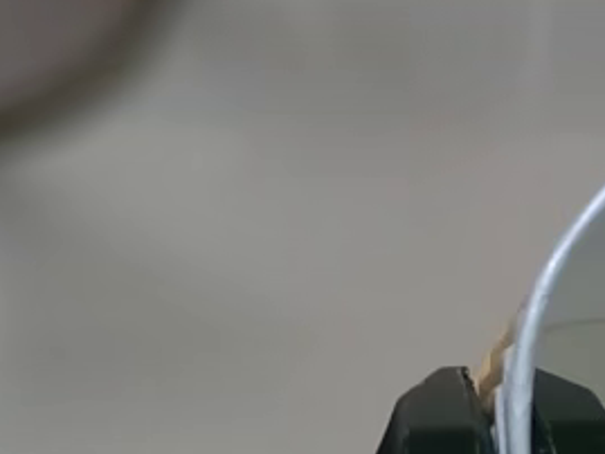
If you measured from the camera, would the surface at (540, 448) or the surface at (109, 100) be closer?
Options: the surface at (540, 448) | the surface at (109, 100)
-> the surface at (540, 448)
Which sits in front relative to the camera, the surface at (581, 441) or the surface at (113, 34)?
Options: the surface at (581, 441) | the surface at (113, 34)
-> the surface at (581, 441)
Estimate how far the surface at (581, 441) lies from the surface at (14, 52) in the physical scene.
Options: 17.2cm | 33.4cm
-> 17.2cm
